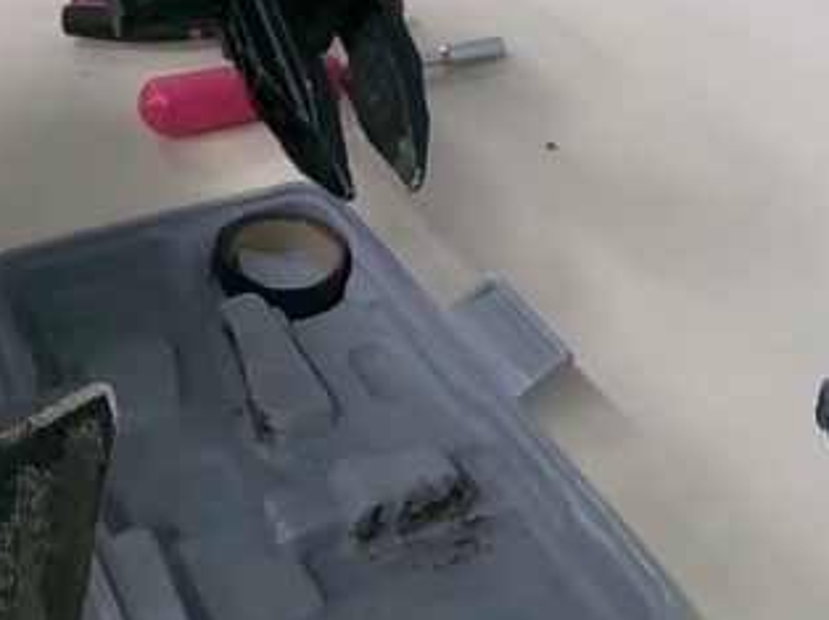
In this image, is the dark tape roll narrower than 2.2 centimetres?
(A) Yes (B) No
(B) No
